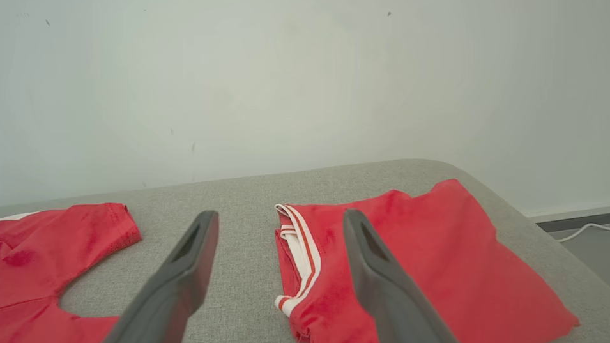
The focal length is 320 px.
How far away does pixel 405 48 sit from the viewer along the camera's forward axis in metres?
0.572

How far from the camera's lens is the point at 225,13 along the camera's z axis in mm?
503

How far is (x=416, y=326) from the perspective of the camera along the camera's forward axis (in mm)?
66

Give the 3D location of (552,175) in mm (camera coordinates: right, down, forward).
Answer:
(593, 11, 765)

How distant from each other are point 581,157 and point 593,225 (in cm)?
24.9

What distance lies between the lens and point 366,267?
3.25 inches

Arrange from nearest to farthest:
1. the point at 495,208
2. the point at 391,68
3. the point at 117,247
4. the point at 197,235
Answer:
1. the point at 197,235
2. the point at 117,247
3. the point at 495,208
4. the point at 391,68

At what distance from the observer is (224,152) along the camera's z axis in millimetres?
609

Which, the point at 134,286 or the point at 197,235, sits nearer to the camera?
the point at 197,235

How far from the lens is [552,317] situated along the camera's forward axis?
22.6 centimetres

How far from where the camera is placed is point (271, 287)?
262mm

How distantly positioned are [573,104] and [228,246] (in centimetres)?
77.7

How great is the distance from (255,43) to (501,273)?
0.473m

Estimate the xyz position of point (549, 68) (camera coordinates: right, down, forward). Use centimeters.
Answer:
(48.1, -20.4, 63.3)

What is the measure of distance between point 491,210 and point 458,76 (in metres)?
0.332

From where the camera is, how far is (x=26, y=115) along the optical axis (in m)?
0.522

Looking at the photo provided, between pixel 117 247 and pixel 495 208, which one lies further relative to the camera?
pixel 495 208

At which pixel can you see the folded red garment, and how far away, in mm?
(461, 276), 241 mm
